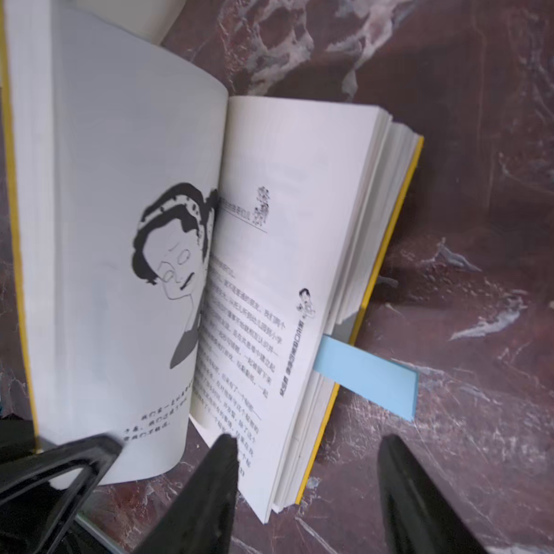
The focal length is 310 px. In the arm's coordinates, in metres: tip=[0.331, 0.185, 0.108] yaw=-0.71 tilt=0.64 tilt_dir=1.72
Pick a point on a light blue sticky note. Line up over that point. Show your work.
Light blue sticky note: at (367, 376)
Spot straight below the gripper: (366, 386)
Gap right in the image ≈ 0.000 m
Gap up in the image ≈ 0.004 m
Image right, in the arm's axes = (cos(yaw), sin(yaw)) = (cos(-0.71), sin(-0.71)) = (0.758, -0.652)
Image up, in the arm's axes = (-sin(yaw), cos(yaw)) = (0.652, 0.758)
Move = gap right × image right + gap up × image up = 0.000 × (0.758, -0.652) + 0.004 × (0.652, 0.758) = (0.003, 0.003) m
New position = tip + move = (0.331, 0.185) + (0.003, 0.003) = (0.334, 0.188) m
Length of the move = √(0.003² + 0.003²) = 0.004 m
Lined up to begin with (within 0.02 m)? 0.004 < 0.02, so yes
